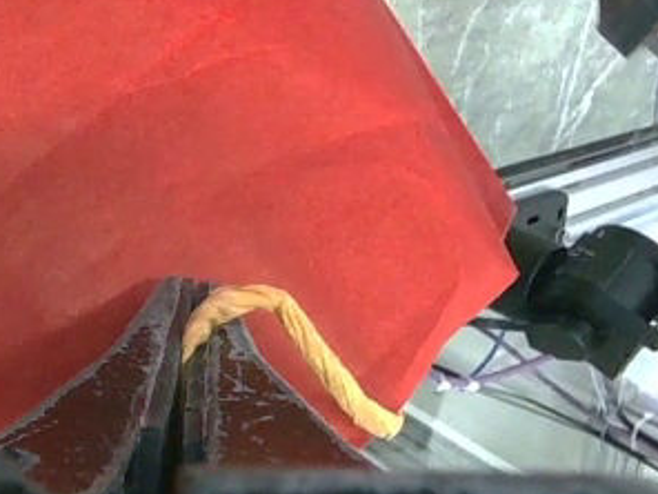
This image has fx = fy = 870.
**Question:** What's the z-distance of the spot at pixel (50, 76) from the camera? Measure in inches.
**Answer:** The spot at pixel (50, 76) sits about 6in away.

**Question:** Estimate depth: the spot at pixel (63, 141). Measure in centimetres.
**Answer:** The spot at pixel (63, 141) sits about 16cm away.

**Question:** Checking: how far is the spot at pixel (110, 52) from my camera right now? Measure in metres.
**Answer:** Its depth is about 0.16m.

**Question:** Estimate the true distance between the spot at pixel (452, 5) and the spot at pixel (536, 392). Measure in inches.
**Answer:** Best guess: 19in.

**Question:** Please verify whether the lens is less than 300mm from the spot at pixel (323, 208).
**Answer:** Yes.

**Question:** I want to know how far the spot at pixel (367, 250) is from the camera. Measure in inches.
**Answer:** I'd estimate 7in.

